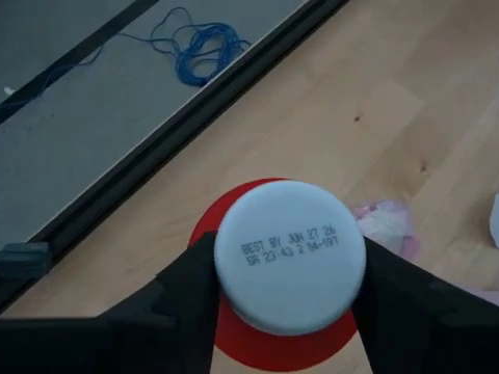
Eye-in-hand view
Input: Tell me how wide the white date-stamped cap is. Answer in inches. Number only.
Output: 1.5
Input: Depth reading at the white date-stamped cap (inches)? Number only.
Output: 3.2
